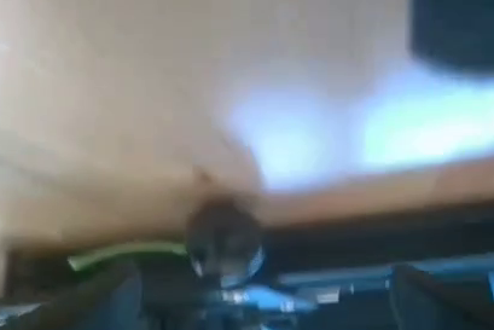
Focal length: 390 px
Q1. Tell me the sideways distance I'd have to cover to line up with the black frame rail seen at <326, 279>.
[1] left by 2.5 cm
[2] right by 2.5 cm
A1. [2] right by 2.5 cm

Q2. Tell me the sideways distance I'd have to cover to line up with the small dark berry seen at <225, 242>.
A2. left by 1.2 cm

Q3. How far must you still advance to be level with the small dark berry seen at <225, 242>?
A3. 0.8 cm

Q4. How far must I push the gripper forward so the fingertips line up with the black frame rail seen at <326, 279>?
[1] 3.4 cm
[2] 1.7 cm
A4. [1] 3.4 cm

